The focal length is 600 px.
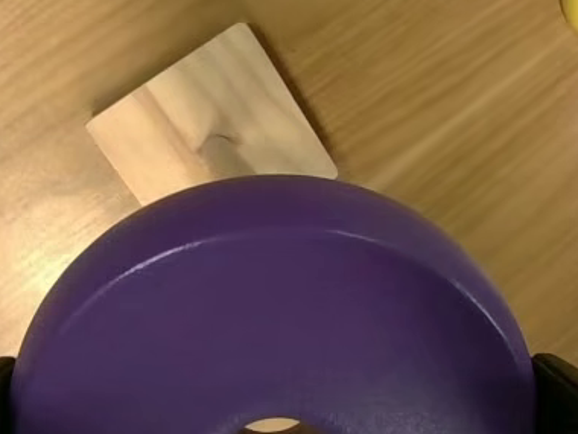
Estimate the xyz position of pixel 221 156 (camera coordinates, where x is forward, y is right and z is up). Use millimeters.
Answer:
(266, -30, 28)

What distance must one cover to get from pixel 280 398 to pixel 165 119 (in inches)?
7.81

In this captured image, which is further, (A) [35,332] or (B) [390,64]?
(B) [390,64]

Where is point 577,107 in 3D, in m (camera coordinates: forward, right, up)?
(0.319, 0.154, 0.059)

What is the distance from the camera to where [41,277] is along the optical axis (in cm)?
28.2

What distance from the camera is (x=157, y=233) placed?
73mm

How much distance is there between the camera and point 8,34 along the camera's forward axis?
9.96 inches

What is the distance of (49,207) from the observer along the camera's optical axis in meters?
0.275

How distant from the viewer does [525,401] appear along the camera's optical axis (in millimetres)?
79

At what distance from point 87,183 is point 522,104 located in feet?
0.734

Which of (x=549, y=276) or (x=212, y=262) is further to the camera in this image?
(x=549, y=276)

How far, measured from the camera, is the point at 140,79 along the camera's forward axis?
269 millimetres

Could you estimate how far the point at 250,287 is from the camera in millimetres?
72

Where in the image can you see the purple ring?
(130, 315)

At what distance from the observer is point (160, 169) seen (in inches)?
10.31

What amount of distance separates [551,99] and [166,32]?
201mm

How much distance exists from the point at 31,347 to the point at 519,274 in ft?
1.005

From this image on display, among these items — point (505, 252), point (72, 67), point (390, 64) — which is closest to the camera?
point (72, 67)
